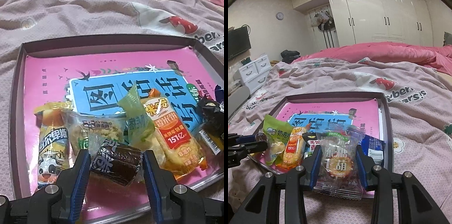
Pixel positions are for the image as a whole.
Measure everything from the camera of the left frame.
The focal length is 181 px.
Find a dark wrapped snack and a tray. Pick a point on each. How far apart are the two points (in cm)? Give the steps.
Dark wrapped snack: pixel (116, 162), depth ≈ 10.6 cm
Tray: pixel (16, 113), depth ≈ 15.7 cm
Offset across the image ≈ 10.2 cm
Depth offset = 15.7 - 10.6 = 5.1 cm
Straight-line distance = √(offset across the image² + depth offset²) = √(10.2² + 5.1²) = 11.4 cm
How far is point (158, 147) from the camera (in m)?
0.152
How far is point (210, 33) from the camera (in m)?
0.333
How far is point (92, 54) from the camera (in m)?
0.257
